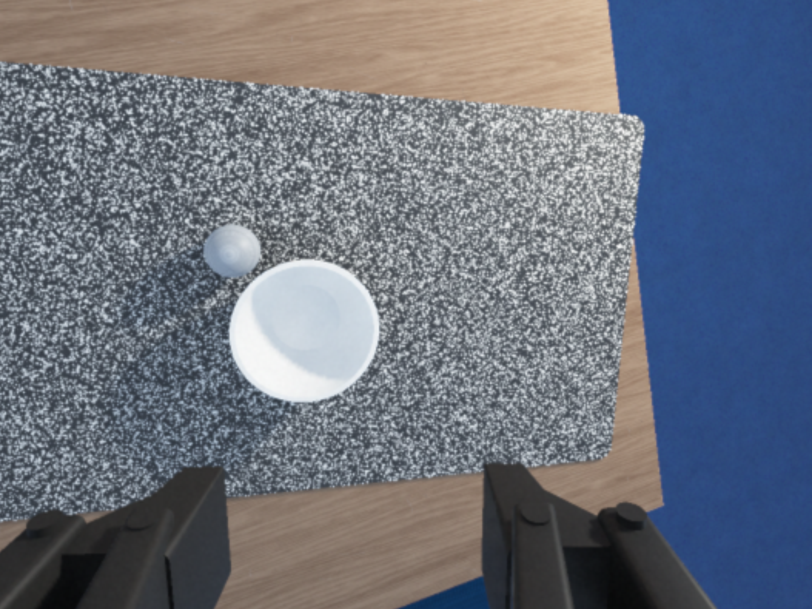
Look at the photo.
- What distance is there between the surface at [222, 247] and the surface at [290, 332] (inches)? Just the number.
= 3.7
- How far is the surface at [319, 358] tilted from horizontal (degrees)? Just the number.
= 45
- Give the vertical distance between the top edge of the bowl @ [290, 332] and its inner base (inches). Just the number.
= 1.7
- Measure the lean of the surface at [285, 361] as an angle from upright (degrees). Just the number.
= 42
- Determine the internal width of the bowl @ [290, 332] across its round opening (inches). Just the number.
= 4.0
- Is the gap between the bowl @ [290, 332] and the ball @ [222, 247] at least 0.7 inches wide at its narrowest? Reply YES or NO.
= NO.
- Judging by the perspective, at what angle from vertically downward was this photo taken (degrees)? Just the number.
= 18
